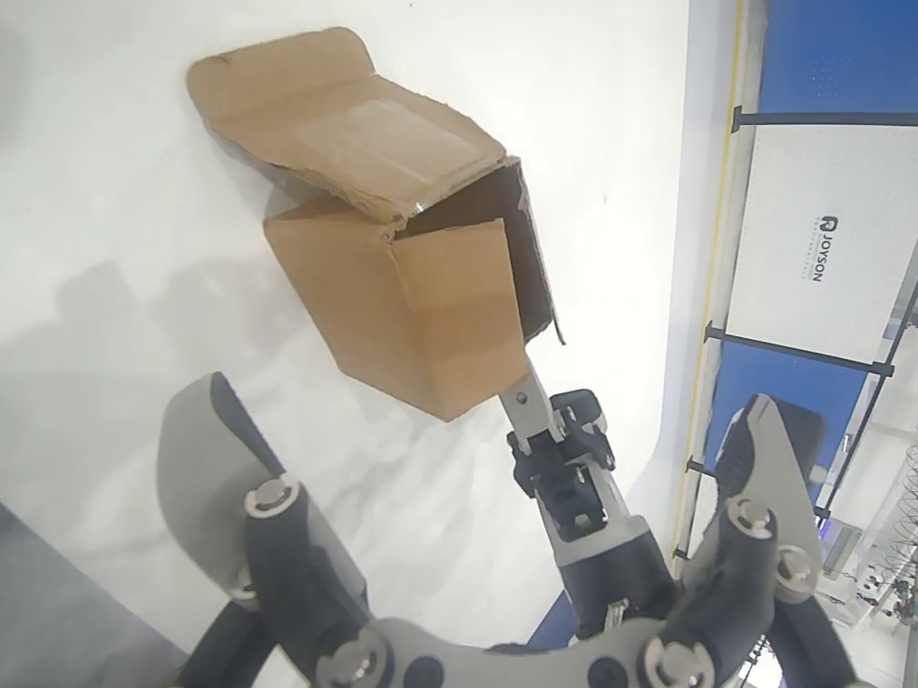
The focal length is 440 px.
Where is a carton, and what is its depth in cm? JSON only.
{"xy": [415, 267], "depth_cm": 14.3}
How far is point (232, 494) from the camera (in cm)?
8.3
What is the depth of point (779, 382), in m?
3.184
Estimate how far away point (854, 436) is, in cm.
305.6
